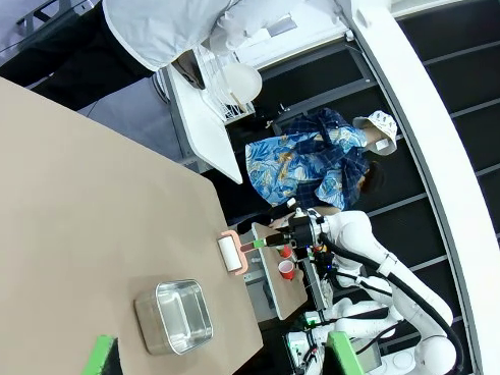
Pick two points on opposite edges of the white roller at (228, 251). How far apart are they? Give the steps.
Physical size: about 9.7 cm
Edge pixels: (224, 238), (235, 269)
Apparent size = sqrt((235 - 224)^2 + (269 - 238)^2) = 33 px
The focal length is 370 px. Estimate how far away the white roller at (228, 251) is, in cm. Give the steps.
Depth = focal length * physical size / apparent size = 370 * 9.7 / 33 = 108.8 cm
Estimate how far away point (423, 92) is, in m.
3.683
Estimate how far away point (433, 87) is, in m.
3.634
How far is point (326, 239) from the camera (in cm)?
101.2
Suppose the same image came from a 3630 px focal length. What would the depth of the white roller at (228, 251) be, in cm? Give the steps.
Depth = focal length * physical size / apparent size = 3630 * 9.7 / 33 = 1067.0 cm
